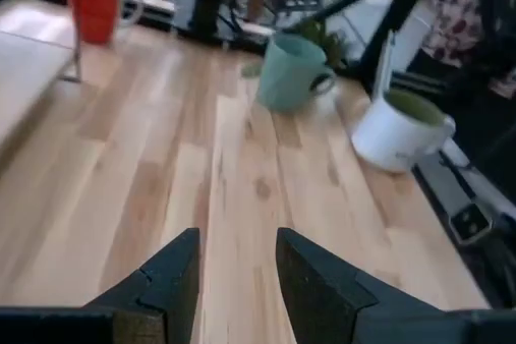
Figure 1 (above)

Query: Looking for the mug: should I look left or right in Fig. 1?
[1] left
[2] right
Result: 2
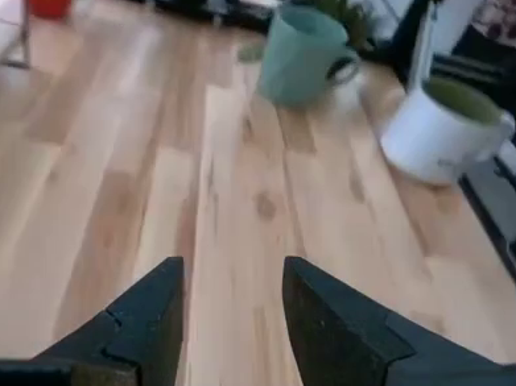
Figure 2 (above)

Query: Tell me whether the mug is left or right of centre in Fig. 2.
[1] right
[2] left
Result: 1
